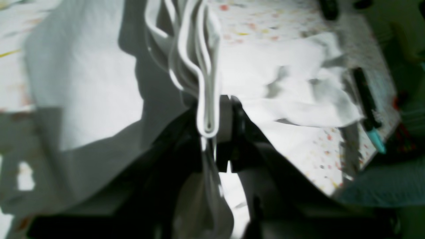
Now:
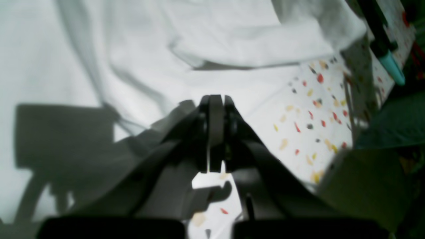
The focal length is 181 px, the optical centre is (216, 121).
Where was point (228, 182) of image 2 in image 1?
hidden
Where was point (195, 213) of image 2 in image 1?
hidden
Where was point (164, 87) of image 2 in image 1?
[255, 118]
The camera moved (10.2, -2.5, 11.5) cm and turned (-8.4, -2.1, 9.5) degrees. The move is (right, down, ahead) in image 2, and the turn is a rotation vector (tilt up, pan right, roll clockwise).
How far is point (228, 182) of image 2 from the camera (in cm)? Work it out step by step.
Match in image 1: hidden, so can't triangulate
Depth by eye ≈ 15.3 cm
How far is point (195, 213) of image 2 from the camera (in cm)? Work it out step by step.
Match in image 1: hidden, so can't triangulate
Depth by eye ≈ 13.7 cm
